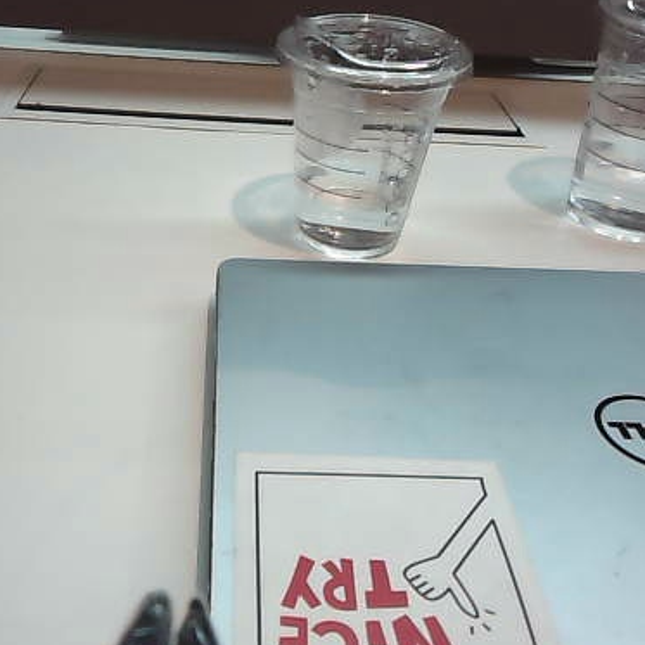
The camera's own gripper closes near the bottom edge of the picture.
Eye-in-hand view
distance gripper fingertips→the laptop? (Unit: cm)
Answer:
About 26.2 centimetres straight-line.
